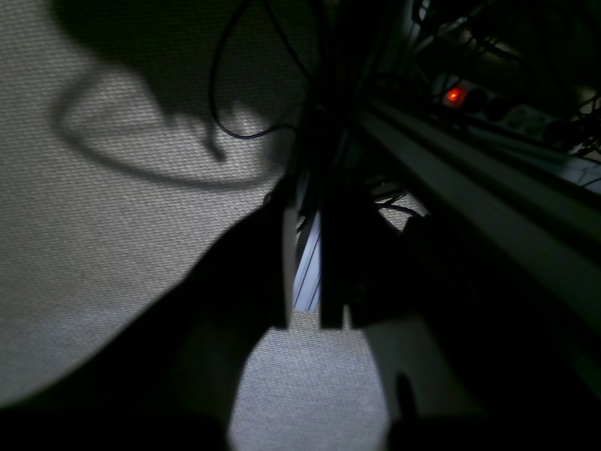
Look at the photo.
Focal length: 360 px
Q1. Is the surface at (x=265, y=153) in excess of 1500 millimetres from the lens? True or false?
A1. false

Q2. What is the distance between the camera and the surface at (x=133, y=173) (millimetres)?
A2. 617 millimetres

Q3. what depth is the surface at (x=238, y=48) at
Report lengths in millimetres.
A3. 538 millimetres

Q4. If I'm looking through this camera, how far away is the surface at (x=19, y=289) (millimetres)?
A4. 715 millimetres

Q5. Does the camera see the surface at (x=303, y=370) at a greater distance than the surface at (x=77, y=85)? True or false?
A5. true

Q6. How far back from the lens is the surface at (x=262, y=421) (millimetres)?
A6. 828 millimetres

